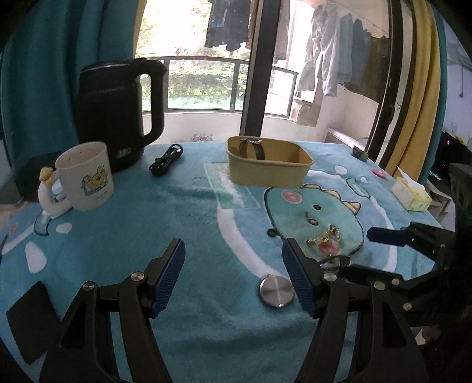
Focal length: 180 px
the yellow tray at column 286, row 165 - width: 14.4cm
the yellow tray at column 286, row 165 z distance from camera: 29.3cm
